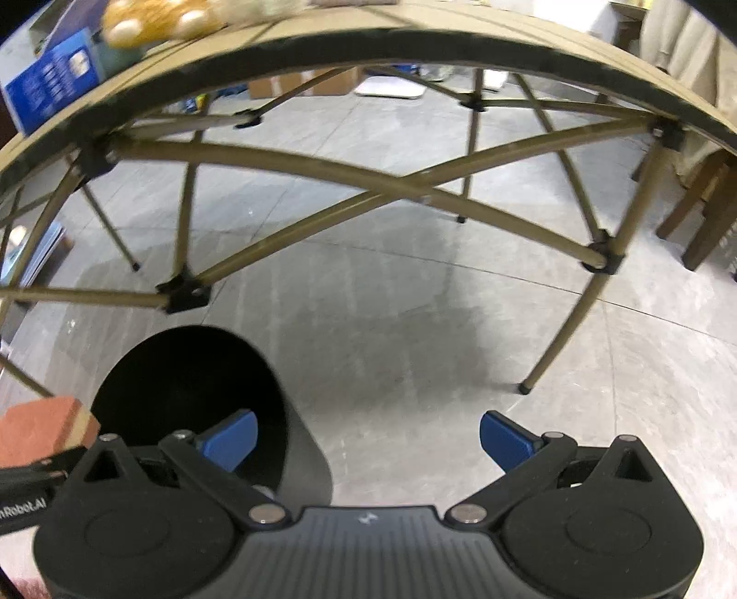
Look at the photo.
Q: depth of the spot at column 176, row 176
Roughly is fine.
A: 97 centimeters
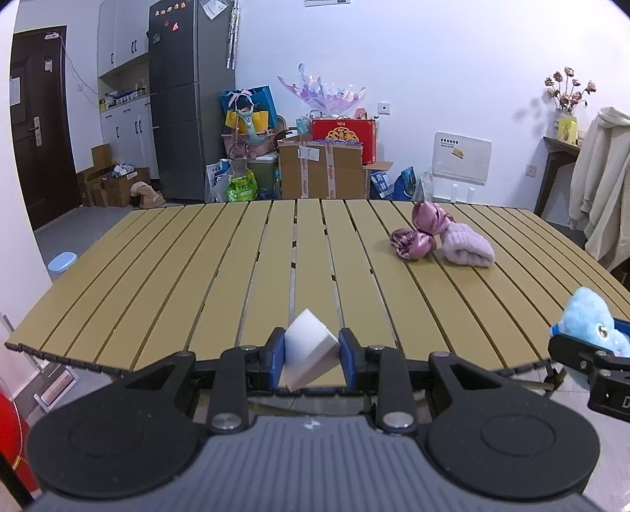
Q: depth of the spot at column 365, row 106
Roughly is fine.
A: 193 centimeters
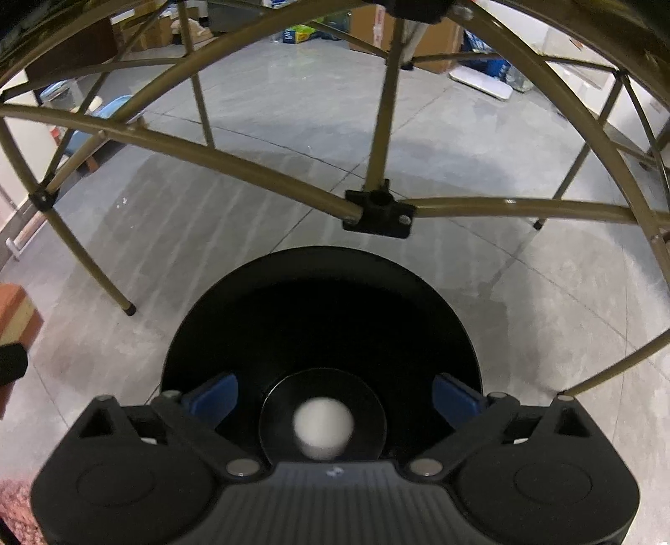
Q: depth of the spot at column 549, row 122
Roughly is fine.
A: 102 centimeters
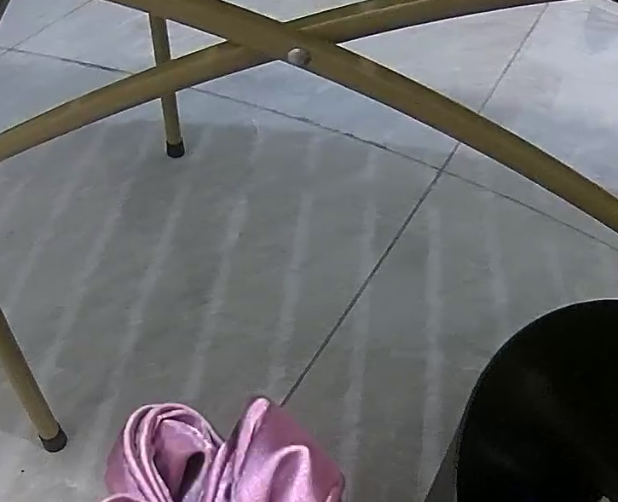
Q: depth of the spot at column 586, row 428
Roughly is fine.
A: 37 centimeters
